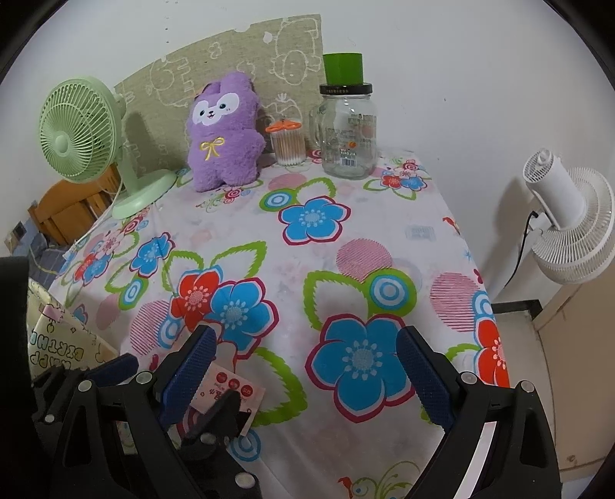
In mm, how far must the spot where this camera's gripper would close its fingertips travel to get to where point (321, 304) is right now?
66

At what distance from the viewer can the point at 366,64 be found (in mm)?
299

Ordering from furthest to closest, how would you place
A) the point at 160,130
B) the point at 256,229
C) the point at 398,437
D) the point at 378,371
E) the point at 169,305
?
1. the point at 160,130
2. the point at 256,229
3. the point at 169,305
4. the point at 378,371
5. the point at 398,437

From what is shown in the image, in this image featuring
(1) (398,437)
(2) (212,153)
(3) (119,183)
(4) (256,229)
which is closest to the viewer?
(1) (398,437)

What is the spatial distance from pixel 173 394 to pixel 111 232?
0.443 m

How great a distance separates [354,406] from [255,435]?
0.230 ft

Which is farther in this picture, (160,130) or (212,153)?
(160,130)

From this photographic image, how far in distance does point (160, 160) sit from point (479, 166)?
2.495 feet

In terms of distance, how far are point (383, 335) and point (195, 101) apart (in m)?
0.456

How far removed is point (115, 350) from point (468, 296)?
0.346 metres

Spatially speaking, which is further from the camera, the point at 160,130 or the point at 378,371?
the point at 160,130

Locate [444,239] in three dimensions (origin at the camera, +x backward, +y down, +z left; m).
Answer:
(-0.228, -0.026, -0.152)

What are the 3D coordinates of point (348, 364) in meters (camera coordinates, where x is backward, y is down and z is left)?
(-0.157, 0.072, -0.030)

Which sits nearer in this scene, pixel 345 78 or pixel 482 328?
pixel 482 328

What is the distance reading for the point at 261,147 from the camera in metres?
0.348

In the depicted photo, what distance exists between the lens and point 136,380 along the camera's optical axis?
2.42 inches

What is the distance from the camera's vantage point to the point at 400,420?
12.3 cm

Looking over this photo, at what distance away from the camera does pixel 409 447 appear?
0.108m

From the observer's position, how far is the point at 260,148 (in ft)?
1.132

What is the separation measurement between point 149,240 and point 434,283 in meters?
0.367

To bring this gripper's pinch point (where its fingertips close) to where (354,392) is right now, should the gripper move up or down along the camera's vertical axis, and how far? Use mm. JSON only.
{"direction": "down", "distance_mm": 52}

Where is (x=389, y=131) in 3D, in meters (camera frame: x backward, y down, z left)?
(-0.391, -0.258, -0.163)

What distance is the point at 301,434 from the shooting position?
125 mm

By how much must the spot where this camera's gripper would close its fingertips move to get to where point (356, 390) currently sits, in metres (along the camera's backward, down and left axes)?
(-0.014, 0.051, -0.034)

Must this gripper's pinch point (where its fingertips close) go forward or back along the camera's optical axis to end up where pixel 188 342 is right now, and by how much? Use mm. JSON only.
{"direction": "back", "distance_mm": 39}

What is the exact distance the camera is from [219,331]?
0.186 m

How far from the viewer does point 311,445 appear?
4.71 inches
